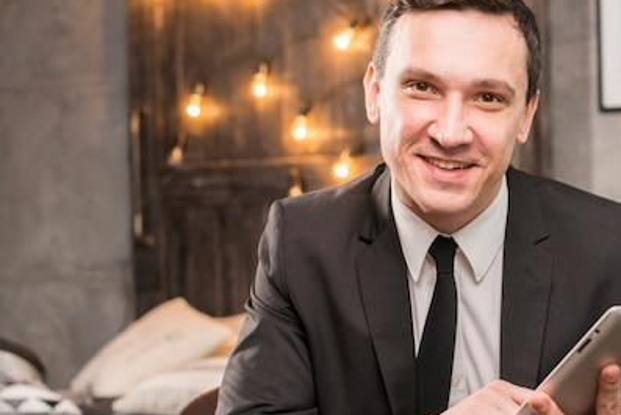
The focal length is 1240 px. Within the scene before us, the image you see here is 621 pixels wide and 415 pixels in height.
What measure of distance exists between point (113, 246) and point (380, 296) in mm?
3518

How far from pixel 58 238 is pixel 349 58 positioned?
1.58 m

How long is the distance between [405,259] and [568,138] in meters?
2.53

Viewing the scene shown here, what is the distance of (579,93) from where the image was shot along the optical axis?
170 inches

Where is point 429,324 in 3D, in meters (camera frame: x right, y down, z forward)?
(0.18, 0.18, 1.85)

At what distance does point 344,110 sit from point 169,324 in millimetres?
1095

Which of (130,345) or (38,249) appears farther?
(38,249)

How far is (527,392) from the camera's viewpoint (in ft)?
4.99

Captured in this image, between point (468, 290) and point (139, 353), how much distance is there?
2372 millimetres

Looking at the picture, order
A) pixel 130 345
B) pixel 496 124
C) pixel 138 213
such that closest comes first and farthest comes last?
pixel 496 124
pixel 130 345
pixel 138 213

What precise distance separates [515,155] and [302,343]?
2555 millimetres

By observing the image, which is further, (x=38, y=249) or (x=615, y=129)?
(x=38, y=249)

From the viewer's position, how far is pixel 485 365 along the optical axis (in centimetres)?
186

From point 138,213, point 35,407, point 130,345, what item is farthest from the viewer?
point 138,213

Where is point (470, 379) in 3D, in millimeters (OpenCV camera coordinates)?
(241, 260, 1855)

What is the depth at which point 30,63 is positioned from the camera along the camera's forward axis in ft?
18.0

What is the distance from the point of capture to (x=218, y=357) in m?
3.93

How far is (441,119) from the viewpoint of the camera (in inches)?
71.2

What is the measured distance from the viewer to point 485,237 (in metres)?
1.92

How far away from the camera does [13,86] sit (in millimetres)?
5530

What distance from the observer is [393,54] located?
1.88m

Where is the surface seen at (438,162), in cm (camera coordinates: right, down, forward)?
(19, -7, 183)

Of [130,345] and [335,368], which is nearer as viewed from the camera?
[335,368]
